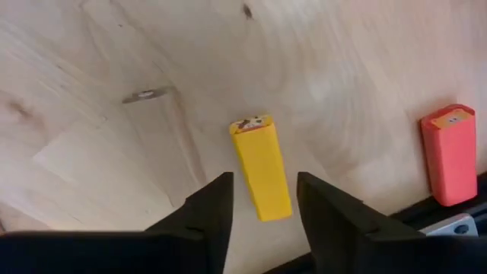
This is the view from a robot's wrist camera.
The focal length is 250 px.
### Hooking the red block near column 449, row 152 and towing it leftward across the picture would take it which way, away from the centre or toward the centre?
toward the centre

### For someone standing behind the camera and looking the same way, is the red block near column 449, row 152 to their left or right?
right

